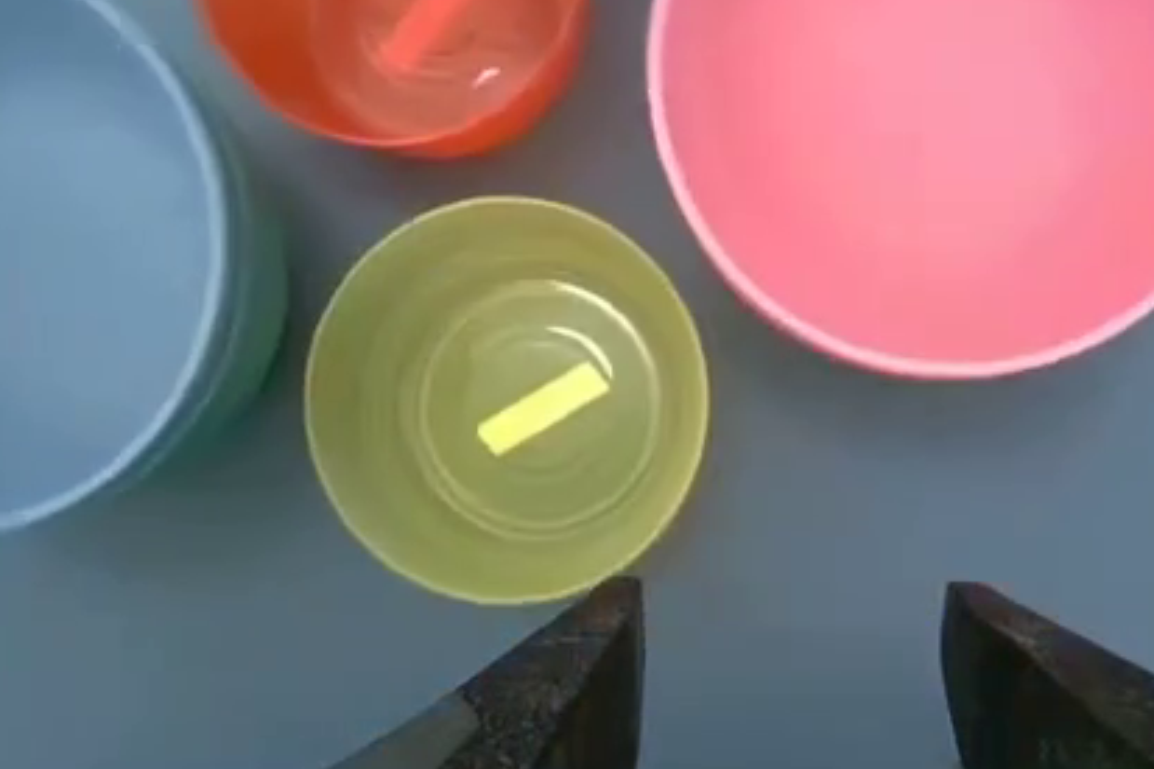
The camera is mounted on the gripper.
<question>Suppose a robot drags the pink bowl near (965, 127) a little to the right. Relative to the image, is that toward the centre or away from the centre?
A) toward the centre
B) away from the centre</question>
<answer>B</answer>
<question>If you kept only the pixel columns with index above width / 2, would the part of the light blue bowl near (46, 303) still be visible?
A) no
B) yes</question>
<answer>A</answer>
